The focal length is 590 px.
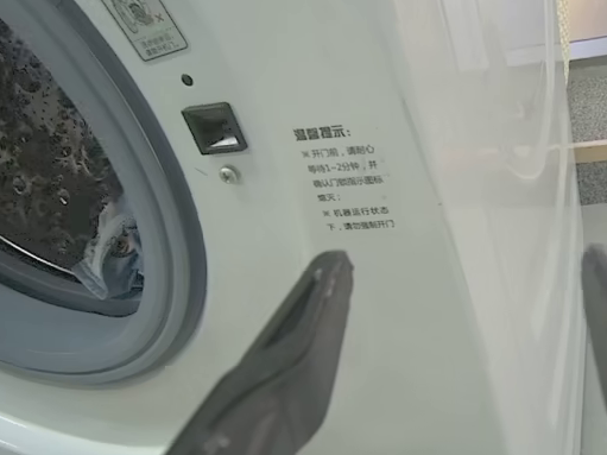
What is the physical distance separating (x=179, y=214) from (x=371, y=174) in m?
0.119

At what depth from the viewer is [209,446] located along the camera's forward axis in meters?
0.074

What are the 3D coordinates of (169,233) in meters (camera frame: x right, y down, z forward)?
(-0.065, 0.002, 0.319)

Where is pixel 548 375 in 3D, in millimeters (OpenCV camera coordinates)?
(176, 112, 408)

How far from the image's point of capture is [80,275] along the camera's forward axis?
0.509 m

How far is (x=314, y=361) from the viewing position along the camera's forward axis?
0.286 ft

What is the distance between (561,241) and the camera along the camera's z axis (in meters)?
0.504

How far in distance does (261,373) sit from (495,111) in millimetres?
251

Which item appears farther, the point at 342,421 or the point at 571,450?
the point at 571,450

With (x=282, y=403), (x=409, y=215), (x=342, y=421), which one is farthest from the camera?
(x=342, y=421)

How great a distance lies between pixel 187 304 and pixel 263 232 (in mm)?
84

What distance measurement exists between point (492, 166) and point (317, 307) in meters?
0.215

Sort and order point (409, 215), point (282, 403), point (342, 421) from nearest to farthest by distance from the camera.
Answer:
point (282, 403), point (409, 215), point (342, 421)

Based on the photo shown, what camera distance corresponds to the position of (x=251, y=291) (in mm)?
328

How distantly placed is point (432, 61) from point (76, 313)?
0.377 metres

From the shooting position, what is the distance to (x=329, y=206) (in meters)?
0.244

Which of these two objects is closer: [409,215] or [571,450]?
[409,215]

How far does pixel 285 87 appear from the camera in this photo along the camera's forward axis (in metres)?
0.220

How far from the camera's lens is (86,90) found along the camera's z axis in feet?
0.925

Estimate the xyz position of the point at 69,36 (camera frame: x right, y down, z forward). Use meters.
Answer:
(-0.096, -0.080, 0.269)

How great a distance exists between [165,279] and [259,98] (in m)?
0.149

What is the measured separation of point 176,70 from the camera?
260 millimetres
